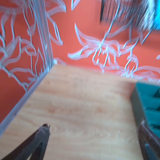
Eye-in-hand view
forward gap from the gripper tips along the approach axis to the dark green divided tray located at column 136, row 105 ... 206 mm
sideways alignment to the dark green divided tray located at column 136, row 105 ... 179 mm to the right
